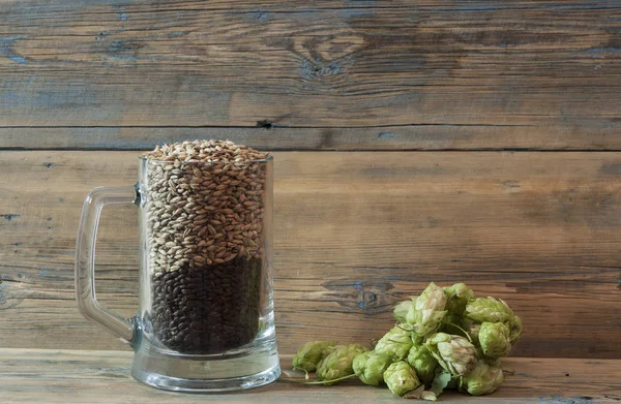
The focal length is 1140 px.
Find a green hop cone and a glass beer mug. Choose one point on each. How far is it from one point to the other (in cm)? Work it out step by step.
Green hop cone: pixel (452, 352), depth ≈ 72.5 cm
Glass beer mug: pixel (194, 273), depth ≈ 73.4 cm
Offset across the image ≈ 17.3 cm
Depth offset = 73.4 − 72.5 = 0.9 cm
Straight-line distance = √(offset across the image² + depth offset²) = √(17.3² + 0.9²) = 17.3 cm
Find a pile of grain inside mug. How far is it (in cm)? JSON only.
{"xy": [204, 244], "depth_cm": 73.1}
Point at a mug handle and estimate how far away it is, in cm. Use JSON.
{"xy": [88, 259], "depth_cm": 76.7}
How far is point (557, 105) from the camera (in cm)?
86.0
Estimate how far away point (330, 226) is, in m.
0.866
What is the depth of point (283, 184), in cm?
86.8
